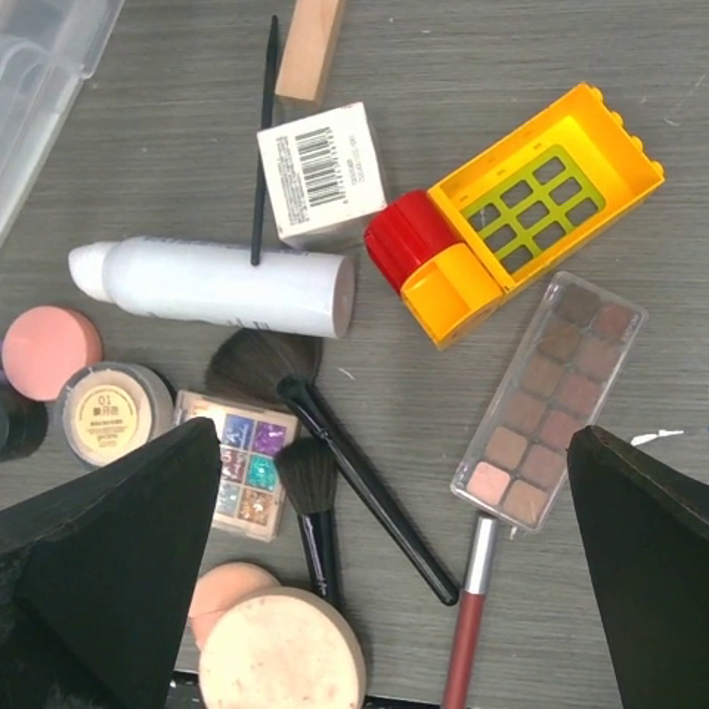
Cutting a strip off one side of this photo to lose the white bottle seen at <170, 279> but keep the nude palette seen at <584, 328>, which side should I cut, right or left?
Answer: left
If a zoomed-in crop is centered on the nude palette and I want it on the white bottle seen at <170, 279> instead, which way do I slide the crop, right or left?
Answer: left
